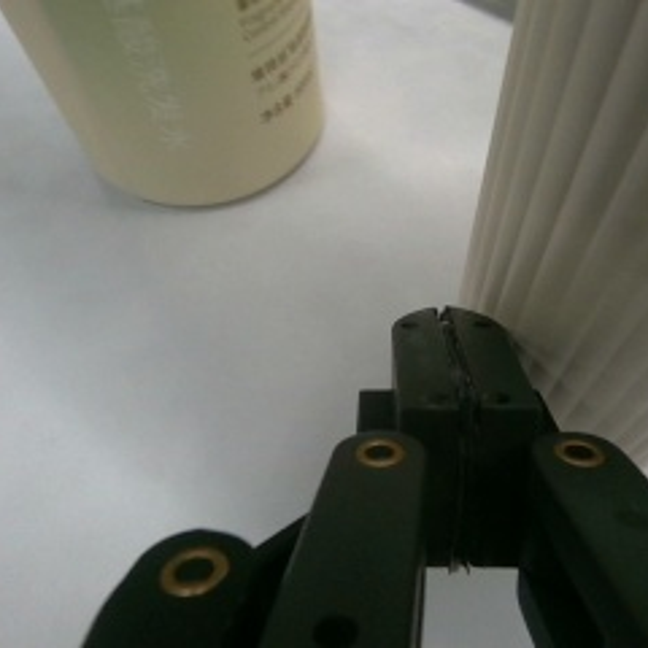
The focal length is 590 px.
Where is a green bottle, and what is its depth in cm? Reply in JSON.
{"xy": [195, 93], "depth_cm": 14.4}
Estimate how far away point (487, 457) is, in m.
0.079
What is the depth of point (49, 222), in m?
0.178
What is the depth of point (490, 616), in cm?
12.5
